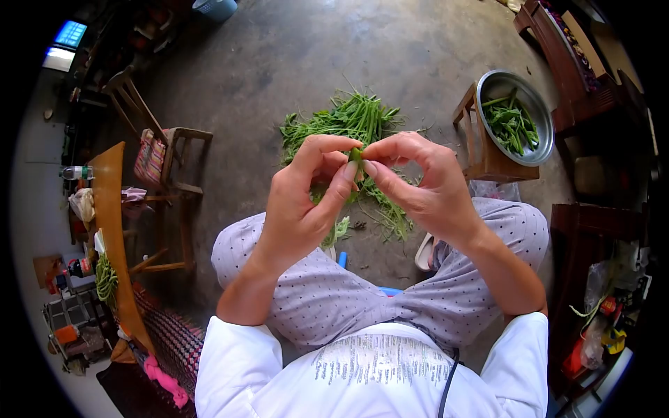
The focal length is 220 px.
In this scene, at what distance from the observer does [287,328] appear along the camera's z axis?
365mm

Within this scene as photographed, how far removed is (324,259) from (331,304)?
0.357 ft

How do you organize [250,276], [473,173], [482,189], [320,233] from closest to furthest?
[320,233], [250,276], [473,173], [482,189]

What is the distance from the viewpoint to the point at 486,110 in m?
0.41

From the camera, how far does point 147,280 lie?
1.02m

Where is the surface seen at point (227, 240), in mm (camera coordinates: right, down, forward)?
(-185, 52, 325)

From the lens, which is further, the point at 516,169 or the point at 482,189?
the point at 482,189

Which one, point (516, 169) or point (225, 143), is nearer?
point (516, 169)

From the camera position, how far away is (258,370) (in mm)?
201

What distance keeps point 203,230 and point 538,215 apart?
4.382 feet

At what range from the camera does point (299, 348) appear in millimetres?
424

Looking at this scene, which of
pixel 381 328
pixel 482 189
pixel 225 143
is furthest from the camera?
pixel 225 143

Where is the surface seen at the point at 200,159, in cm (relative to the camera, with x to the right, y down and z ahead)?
(-74.4, -27.3, 97.5)

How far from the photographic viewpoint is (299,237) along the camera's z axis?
0.18 metres

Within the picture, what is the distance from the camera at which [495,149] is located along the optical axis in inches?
16.49

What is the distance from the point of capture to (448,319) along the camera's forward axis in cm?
33.8

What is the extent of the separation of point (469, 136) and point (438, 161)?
1.826 feet

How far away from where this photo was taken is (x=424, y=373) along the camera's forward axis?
7.46 inches

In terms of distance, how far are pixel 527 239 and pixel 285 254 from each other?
33.6 centimetres

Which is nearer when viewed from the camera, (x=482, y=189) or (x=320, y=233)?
(x=320, y=233)

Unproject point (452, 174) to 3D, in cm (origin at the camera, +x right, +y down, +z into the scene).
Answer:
(9.2, -2.8, 15.1)

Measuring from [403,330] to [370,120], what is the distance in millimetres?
655

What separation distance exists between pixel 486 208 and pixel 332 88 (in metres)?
0.73
